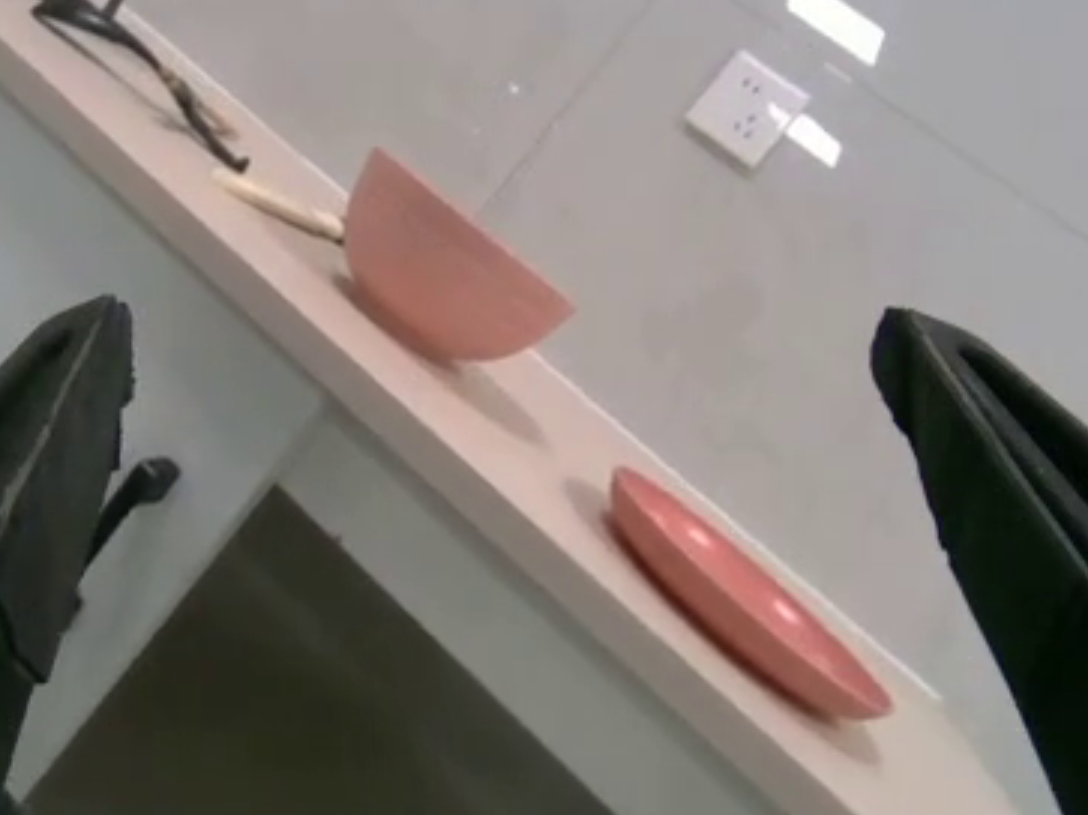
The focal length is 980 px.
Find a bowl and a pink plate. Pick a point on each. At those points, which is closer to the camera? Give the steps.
Bowl: pixel (451, 289), depth: about 49.9 cm
Pink plate: pixel (696, 564), depth: about 42.1 cm
Depths: 42.1 < 49.9
Answer: pink plate
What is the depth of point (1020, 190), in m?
0.859
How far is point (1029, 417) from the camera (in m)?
0.098
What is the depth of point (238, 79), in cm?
110.3
